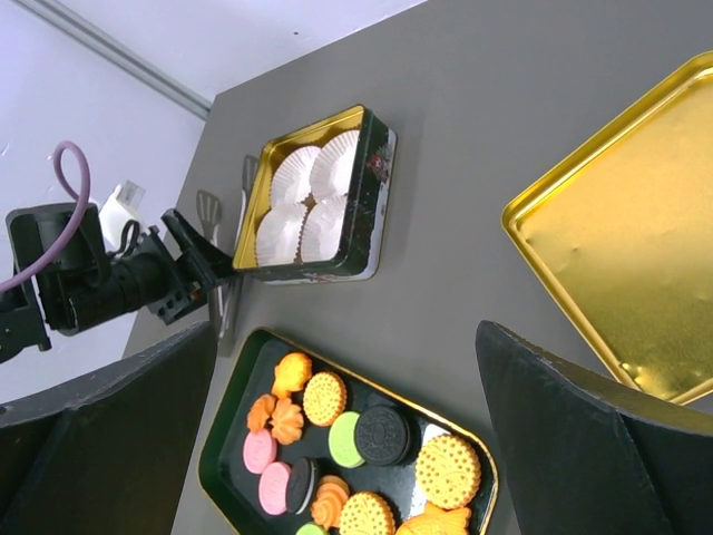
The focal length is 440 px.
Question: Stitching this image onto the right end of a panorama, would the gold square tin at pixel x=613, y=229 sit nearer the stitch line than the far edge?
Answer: No.

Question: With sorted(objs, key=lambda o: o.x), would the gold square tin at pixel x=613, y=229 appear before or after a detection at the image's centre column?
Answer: After.

